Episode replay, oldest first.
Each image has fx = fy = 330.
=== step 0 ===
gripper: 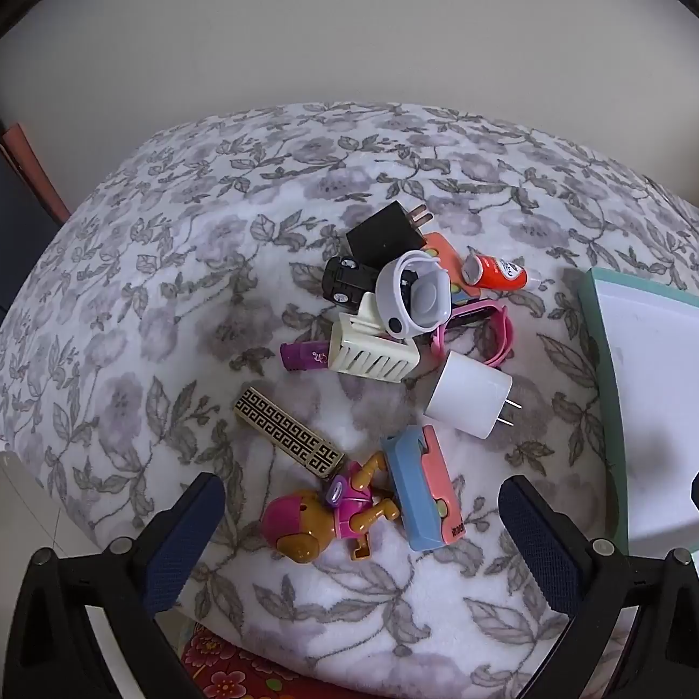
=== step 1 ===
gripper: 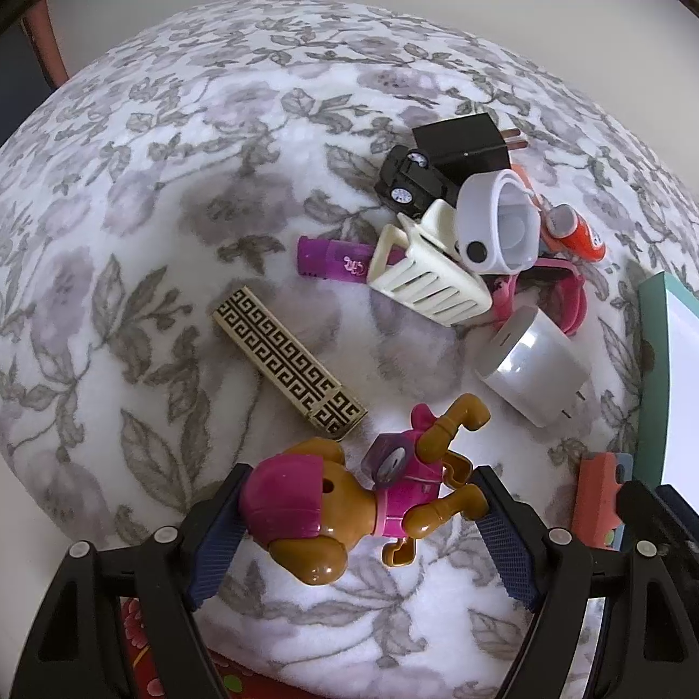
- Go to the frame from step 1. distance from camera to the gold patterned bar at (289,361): 13.4 cm.
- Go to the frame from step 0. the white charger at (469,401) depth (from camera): 18.2 cm.
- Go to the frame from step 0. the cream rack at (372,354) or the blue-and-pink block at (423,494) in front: The blue-and-pink block.
